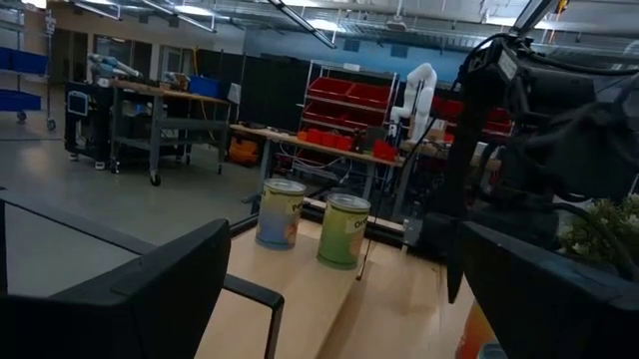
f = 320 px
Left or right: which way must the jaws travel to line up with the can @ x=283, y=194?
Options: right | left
left
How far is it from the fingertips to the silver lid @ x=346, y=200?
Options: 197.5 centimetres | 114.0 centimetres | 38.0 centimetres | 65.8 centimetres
38.0 centimetres
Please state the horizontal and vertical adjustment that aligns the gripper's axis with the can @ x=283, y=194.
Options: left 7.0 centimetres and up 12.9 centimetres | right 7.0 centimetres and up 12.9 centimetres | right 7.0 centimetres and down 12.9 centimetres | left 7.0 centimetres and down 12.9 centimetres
left 7.0 centimetres and down 12.9 centimetres
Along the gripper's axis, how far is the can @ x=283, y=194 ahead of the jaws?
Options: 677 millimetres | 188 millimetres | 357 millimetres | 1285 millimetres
357 millimetres
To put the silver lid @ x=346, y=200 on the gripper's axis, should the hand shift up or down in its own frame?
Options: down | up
down
